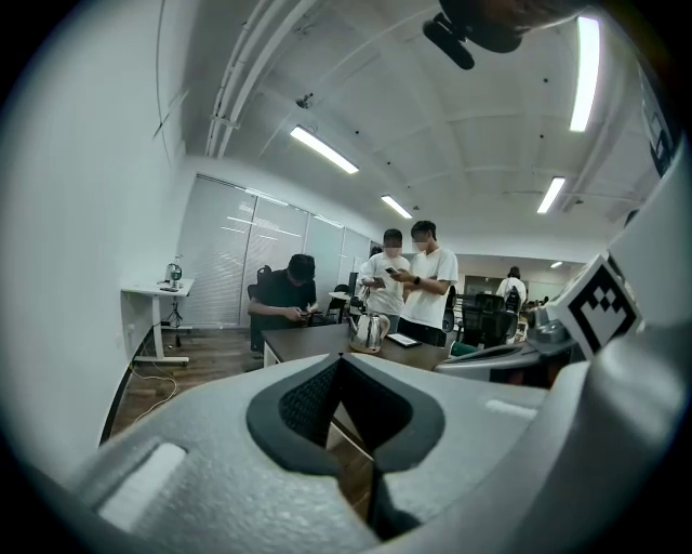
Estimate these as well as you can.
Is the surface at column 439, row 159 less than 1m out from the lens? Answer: No
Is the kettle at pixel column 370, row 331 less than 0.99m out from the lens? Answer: Yes
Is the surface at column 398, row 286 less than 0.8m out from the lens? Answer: No
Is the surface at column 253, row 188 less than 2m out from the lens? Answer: No
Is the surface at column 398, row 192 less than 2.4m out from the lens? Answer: No
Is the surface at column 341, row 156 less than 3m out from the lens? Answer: Yes
